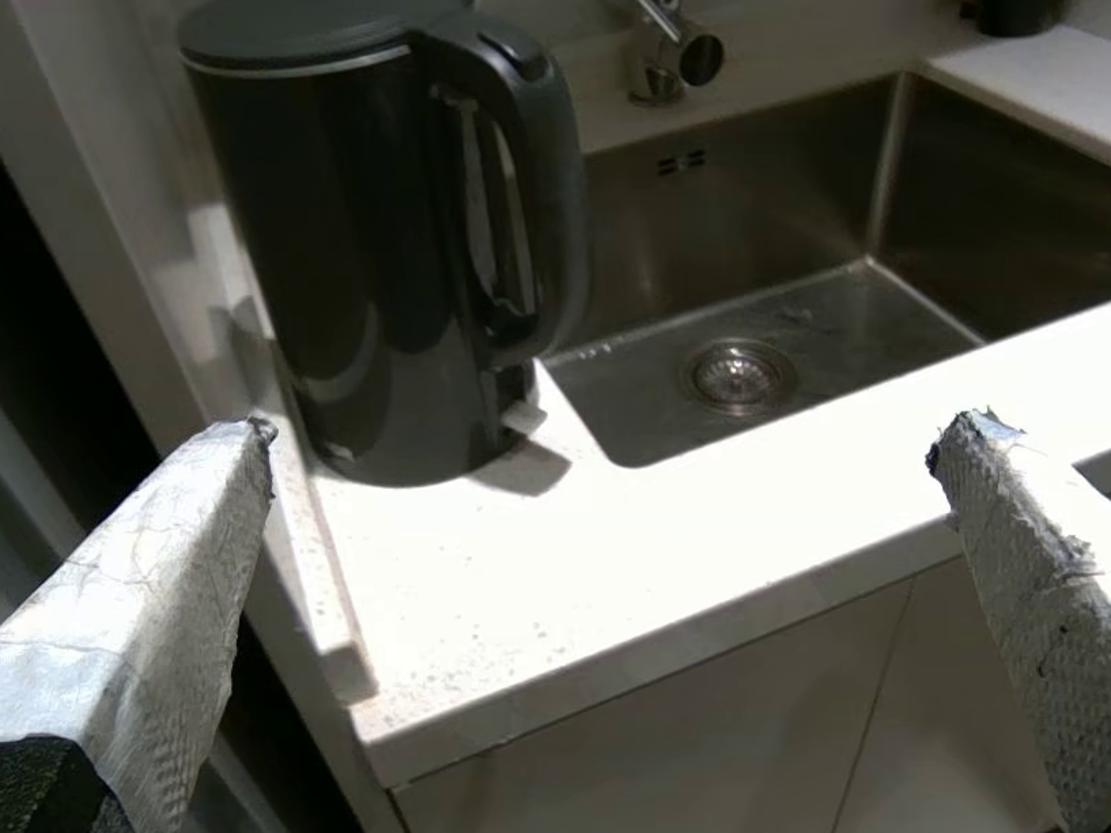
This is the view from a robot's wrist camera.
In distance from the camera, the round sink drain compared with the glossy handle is farther.
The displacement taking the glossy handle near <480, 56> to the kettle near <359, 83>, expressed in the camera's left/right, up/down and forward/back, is 48 mm to the left, 2 mm down and 18 mm forward.
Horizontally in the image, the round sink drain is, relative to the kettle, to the right.
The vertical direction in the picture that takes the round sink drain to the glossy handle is up.
